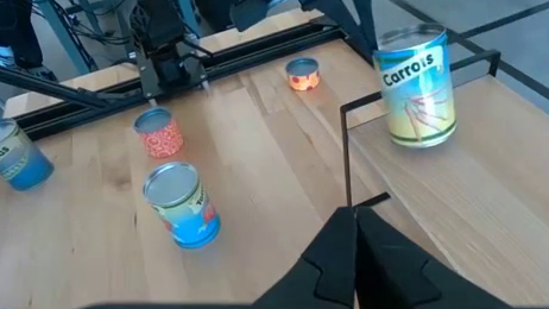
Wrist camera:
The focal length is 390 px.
Depth of the spot at (x=114, y=123) from the viewer? (Unit: inches) -> 30.0
In this picture, how far from the camera is the spot at (x=132, y=225)? (Unit: inches) -> 22.6
The spot at (x=443, y=130): more than 6 inches from the lens or not? Return a boolean. -> true
Camera distance of the spot at (x=492, y=183)? (Unit: inches) -> 13.1
Is it the case that the spot at (x=478, y=43) is closer to the camera than the spot at (x=92, y=256)? Return a boolean. -> false
